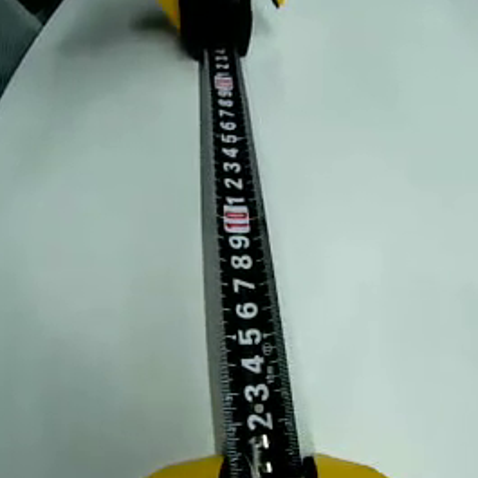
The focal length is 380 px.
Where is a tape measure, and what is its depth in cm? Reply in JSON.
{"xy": [246, 330], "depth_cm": 13.8}
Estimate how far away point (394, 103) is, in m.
0.21
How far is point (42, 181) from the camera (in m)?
0.18
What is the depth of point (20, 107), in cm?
21.7
